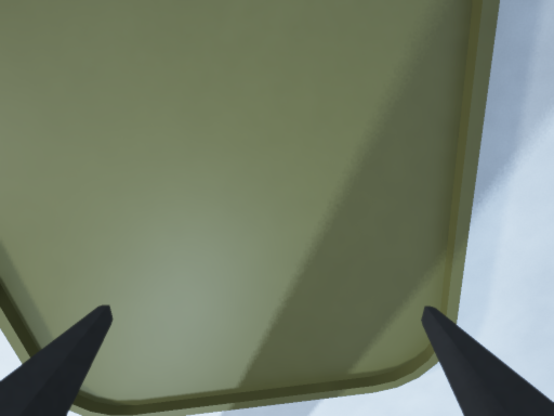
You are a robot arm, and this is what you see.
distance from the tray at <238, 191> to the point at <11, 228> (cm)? ~12.2 centimetres
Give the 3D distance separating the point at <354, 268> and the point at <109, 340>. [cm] ~16.0 centimetres
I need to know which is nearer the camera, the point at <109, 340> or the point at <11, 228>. the point at <11, 228>
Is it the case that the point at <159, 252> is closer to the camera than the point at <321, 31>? no
